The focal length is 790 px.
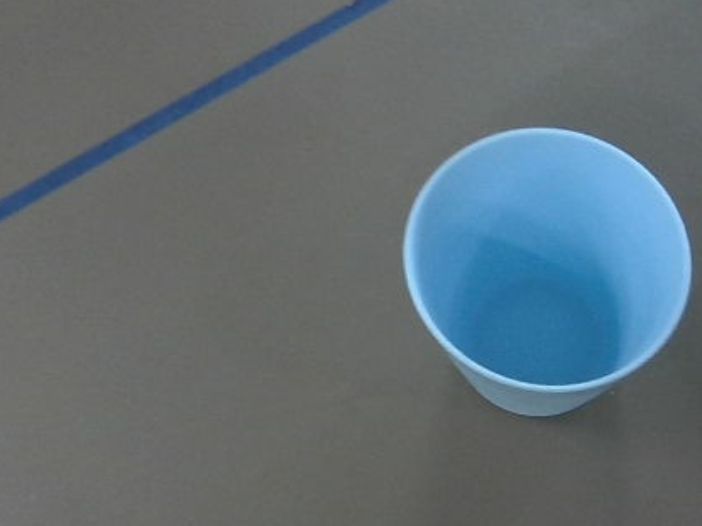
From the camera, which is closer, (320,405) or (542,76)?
(320,405)

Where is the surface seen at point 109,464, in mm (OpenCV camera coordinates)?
(-89, 75, 298)

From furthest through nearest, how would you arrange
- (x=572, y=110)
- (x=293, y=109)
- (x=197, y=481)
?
(x=293, y=109) → (x=572, y=110) → (x=197, y=481)

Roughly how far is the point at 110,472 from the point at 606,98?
9.51 inches

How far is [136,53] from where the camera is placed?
1.214 ft

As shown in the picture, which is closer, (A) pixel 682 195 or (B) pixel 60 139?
(A) pixel 682 195

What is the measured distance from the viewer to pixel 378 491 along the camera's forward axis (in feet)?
0.902

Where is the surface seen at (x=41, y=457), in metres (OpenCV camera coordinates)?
(-0.115, 0.073, 0.304)

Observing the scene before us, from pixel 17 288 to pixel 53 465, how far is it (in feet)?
0.251

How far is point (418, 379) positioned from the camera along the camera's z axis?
0.941 feet

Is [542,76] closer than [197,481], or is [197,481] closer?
[197,481]

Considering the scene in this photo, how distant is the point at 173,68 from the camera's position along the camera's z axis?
36.3cm

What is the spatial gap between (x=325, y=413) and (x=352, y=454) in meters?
0.018

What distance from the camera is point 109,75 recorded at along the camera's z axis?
0.368 meters

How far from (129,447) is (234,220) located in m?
0.097

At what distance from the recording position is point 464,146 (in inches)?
12.63

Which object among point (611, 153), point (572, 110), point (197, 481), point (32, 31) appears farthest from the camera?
point (32, 31)

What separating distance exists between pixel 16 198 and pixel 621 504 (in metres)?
0.274

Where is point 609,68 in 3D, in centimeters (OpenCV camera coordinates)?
(10.7, -8.1, 32.2)

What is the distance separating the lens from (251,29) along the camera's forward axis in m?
0.363

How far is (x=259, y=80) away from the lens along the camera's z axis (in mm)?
352

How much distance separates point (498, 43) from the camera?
1.104 ft

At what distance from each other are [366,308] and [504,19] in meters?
0.143
